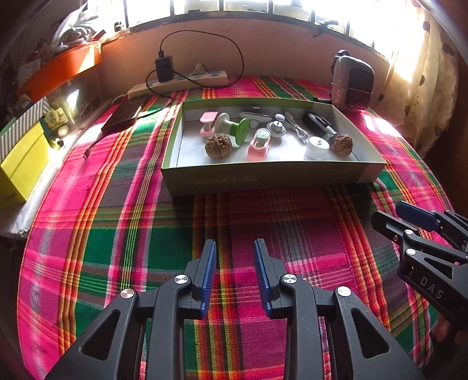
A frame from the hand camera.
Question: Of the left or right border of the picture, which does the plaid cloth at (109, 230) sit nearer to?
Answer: left

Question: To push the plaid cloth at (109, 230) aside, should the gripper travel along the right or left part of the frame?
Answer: left

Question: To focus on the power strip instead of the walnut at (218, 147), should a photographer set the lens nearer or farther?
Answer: farther

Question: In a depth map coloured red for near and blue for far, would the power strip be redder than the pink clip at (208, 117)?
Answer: no

